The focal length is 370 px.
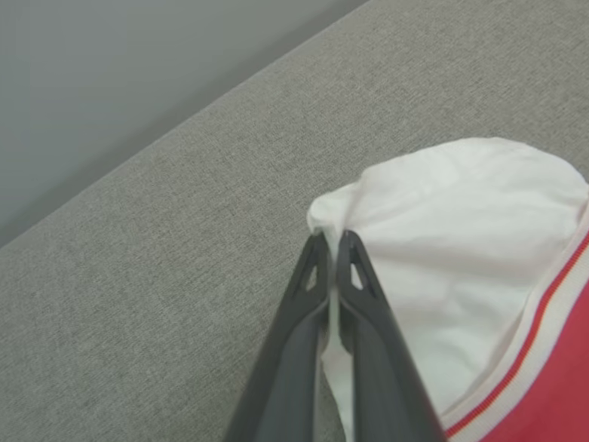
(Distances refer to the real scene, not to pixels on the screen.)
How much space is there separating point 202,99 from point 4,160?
0.227 meters

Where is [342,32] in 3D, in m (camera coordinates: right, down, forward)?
(0.033, -0.129, 0.247)

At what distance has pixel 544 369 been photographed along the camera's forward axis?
13.6cm

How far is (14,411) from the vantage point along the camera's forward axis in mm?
173

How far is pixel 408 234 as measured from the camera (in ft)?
0.459

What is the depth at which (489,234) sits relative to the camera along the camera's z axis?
145 mm

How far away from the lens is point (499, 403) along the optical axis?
5.23 inches

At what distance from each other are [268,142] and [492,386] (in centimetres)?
15.9

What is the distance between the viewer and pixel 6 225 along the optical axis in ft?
1.547

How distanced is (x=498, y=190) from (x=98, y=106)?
0.415 meters

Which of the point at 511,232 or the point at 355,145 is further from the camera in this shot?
the point at 355,145

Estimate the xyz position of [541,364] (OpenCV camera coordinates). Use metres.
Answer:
(0.097, 0.057, 0.136)

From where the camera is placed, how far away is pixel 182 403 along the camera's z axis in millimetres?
160

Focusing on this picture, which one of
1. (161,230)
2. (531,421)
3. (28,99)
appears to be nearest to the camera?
(531,421)

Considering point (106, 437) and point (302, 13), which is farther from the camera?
point (302, 13)

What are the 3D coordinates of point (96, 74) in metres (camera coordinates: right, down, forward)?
(-0.203, -0.151, 0.384)

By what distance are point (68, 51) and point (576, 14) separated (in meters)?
0.413

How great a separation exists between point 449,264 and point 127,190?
18.1 cm

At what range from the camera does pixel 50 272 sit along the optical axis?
20.4 cm

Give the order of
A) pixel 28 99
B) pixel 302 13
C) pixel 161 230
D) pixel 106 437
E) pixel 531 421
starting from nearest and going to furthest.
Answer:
pixel 531 421, pixel 106 437, pixel 161 230, pixel 28 99, pixel 302 13

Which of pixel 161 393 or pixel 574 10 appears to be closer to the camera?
pixel 161 393

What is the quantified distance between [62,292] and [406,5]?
0.901ft

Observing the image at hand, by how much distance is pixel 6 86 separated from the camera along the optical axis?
13.57 inches
